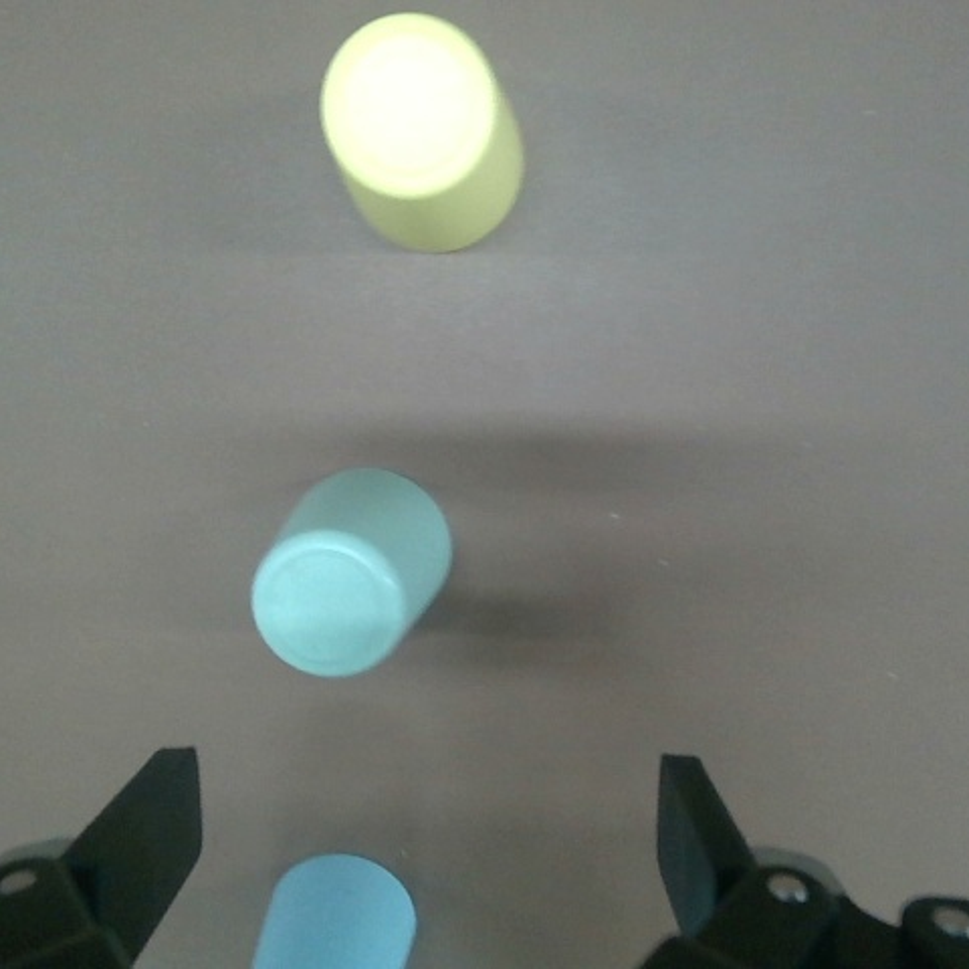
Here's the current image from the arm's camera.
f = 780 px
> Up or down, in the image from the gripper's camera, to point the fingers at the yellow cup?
Up.
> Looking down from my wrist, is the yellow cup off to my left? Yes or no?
Yes.
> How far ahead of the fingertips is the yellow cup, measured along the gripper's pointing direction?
10.6 cm.
